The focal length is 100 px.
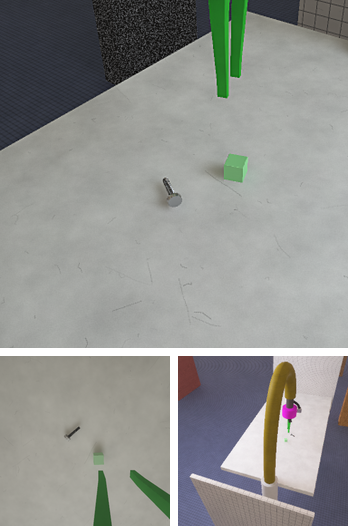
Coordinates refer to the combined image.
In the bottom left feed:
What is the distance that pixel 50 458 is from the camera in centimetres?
22.0

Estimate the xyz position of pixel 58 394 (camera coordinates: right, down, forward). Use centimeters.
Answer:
(-5.0, -8.9, 20.0)

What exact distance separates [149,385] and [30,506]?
354mm

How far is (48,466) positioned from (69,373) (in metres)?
0.188

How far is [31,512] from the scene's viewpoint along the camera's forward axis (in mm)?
240

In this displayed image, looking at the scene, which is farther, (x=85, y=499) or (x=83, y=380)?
(x=85, y=499)

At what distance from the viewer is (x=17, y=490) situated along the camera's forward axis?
0.232 m

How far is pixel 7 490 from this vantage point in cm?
23.2

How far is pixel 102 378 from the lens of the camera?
0.638 feet

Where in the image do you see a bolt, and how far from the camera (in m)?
(71,434), 0.202 m

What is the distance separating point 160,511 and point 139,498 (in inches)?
2.42

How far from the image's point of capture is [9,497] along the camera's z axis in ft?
0.770

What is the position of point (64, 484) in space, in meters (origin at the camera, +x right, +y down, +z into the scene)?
(-0.044, 0.096, 0.229)

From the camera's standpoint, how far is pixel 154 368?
0.190 m

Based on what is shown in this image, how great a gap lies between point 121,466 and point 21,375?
0.264 m

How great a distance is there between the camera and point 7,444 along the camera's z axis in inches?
8.52

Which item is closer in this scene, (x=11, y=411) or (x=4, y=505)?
(x=11, y=411)

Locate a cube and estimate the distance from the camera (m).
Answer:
(98,458), 0.199 m
